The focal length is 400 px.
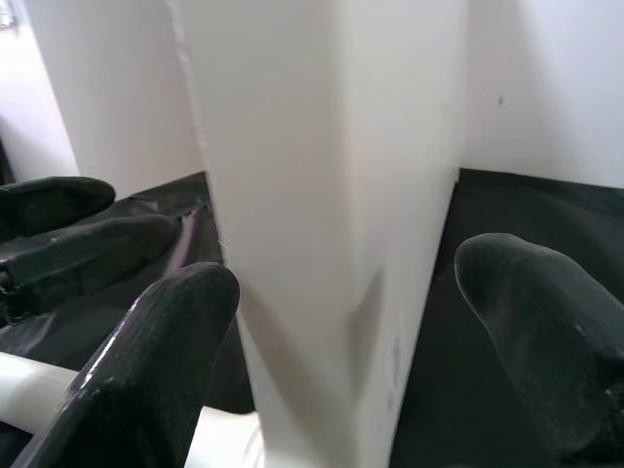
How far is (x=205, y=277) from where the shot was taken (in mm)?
88

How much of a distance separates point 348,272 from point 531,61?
1.663 ft

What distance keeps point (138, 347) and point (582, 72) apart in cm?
55.4

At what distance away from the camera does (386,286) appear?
15.0cm

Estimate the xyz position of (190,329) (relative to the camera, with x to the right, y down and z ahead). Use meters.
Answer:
(-0.023, 0.019, 0.073)

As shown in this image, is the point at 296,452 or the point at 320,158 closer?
the point at 320,158

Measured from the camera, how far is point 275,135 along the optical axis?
0.084 m

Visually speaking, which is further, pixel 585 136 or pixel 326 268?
pixel 585 136

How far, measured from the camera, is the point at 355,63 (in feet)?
0.276

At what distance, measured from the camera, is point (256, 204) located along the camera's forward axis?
9.2 cm

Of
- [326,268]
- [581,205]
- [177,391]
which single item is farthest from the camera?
[581,205]

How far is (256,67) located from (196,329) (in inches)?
2.09

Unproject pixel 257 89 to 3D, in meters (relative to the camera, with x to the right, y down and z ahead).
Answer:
(-0.011, -0.029, 0.081)

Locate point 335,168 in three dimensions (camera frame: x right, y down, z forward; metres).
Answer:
(0.005, -0.013, 0.083)

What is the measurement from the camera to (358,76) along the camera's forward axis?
0.088 m

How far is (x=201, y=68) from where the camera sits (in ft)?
0.269

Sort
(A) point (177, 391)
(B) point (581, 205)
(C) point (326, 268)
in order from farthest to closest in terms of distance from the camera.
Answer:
(B) point (581, 205) > (C) point (326, 268) > (A) point (177, 391)

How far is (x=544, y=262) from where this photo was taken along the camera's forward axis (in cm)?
7.5

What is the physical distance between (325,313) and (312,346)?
1.2cm

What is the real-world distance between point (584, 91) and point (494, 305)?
0.497m

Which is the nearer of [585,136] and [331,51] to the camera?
[331,51]

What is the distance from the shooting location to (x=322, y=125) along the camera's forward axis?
8.1cm

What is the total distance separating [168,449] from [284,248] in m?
0.048
